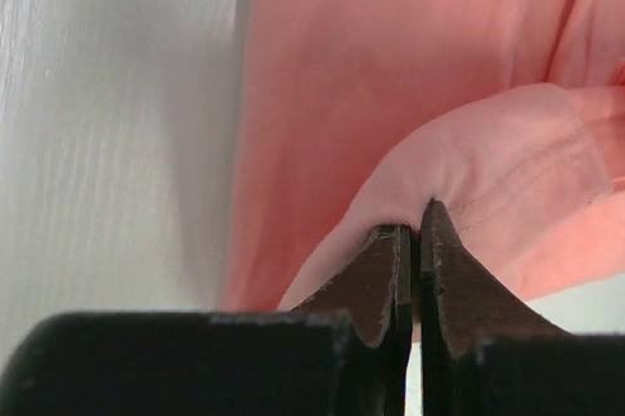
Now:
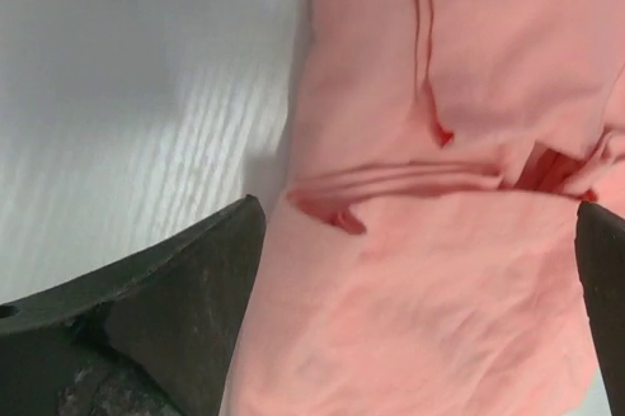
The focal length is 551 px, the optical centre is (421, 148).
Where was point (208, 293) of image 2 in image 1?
on the gripper
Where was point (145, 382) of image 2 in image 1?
on the gripper
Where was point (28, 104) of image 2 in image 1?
out of view
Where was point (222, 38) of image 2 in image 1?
out of view
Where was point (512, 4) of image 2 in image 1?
out of view
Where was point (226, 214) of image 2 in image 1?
on the gripper
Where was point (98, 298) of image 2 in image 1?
on the gripper
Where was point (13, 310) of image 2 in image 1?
on the gripper
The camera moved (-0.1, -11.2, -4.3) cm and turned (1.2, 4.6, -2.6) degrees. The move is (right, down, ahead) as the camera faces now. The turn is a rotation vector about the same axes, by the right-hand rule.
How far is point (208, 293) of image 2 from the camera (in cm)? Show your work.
Same point in image 1: it moves with the camera, so can't triangulate
Estimated depth ~ 11.0 cm
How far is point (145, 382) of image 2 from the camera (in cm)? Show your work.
Same point in image 1: it moves with the camera, so can't triangulate
Estimated depth ~ 8.5 cm
